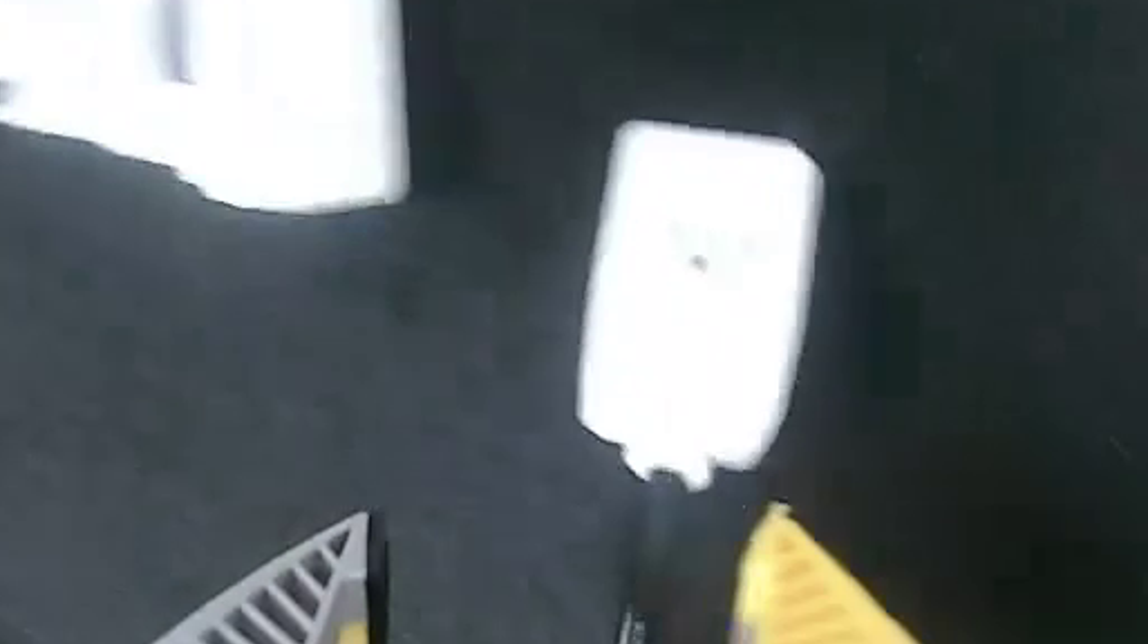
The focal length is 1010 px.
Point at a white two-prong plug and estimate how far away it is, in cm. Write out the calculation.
Pixel: (703, 298)
Edges: (674, 475), (719, 131)
Size in pixels = sqrt((719 - 674)^2 + (475 - 131)^2) = 347 px
Physical size: about 5.7 cm
Distance = focal length * physical size / size in pixels = 1010 * 5.7 / 347 = 16.6 cm
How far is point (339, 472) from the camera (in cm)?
18.7
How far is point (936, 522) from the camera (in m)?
0.171
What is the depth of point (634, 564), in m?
0.181
